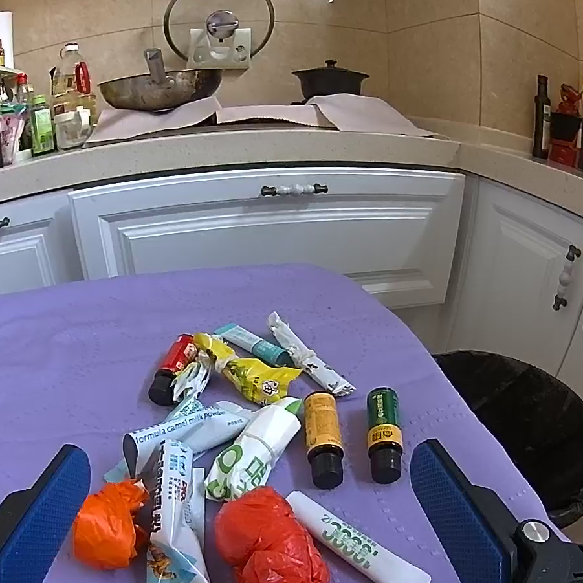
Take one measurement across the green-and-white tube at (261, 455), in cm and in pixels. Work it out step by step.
Actual span ~ 2.8 cm
Opposite edges: (239, 436), (274, 466)
Apparent span = sqrt((274 - 239)**2 + (466 - 436)**2) = 46 px
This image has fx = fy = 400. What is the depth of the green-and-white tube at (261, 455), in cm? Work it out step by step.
Depth = focal length * actual span / apparent span = 400 * 2.8 / 46 = 24.3 cm
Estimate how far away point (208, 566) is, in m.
0.187
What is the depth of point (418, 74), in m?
0.914
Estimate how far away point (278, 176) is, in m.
0.645
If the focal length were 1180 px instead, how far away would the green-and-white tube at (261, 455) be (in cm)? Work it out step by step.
Depth = focal length * actual span / apparent span = 1180 * 2.8 / 46 = 71.8 cm
